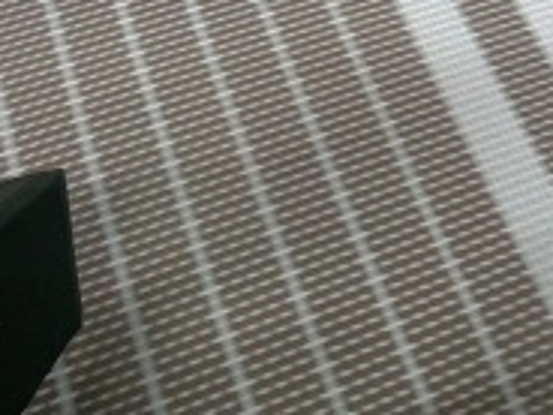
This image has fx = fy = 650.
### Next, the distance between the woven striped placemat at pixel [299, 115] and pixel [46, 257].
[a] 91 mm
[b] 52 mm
b

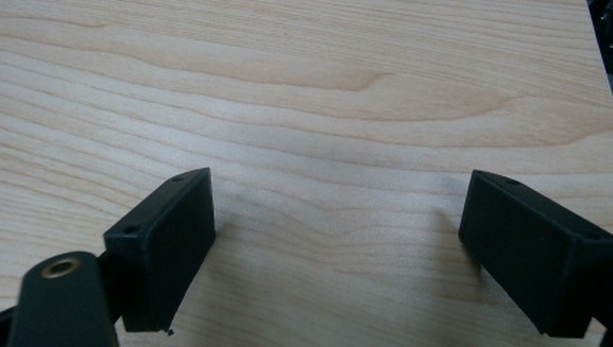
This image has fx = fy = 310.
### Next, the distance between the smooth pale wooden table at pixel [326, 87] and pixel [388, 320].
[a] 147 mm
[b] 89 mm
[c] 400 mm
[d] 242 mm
b

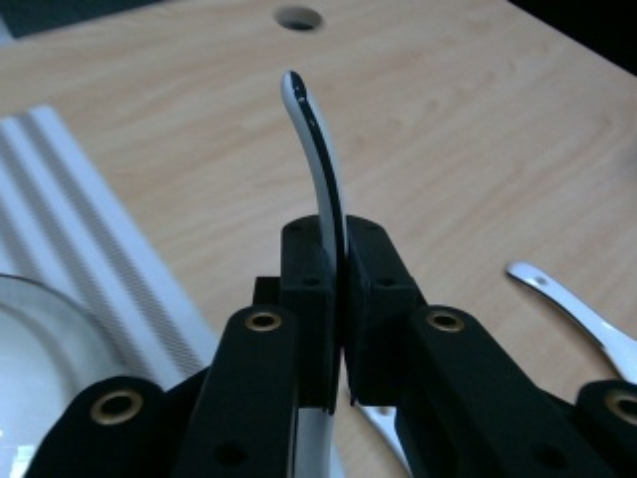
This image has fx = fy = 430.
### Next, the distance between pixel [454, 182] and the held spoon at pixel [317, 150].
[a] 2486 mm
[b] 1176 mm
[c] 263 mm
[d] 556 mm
c

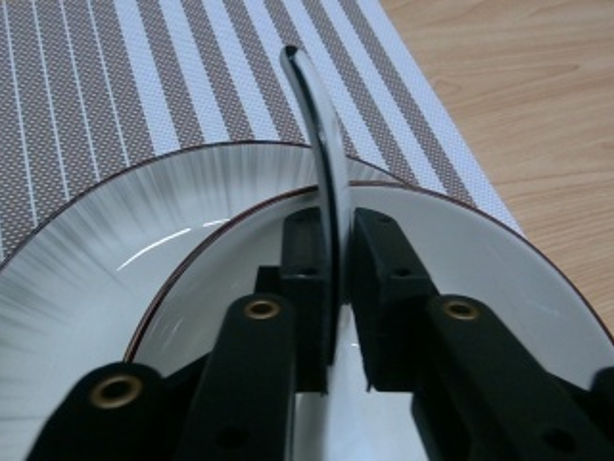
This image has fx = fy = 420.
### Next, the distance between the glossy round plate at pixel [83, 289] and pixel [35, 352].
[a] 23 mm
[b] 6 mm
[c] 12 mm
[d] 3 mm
a

